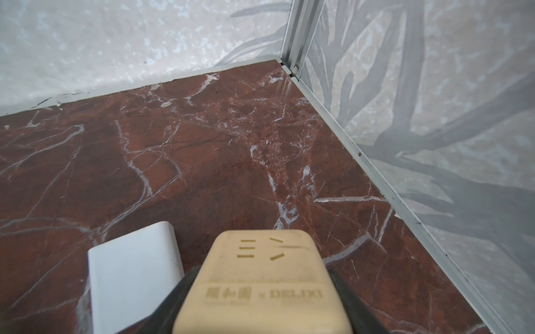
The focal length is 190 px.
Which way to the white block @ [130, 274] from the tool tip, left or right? left
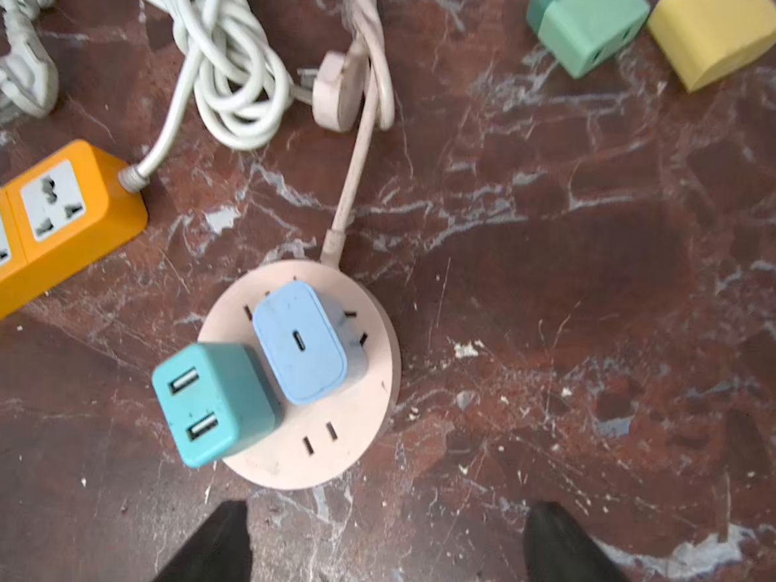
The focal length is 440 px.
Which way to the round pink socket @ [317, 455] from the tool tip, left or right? left
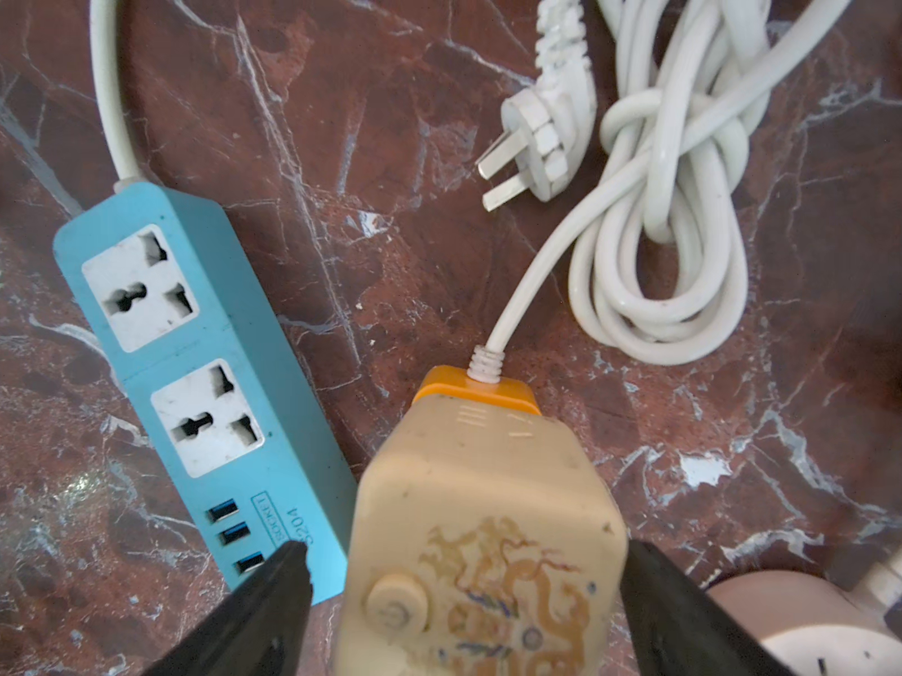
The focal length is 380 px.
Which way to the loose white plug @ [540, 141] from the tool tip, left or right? right
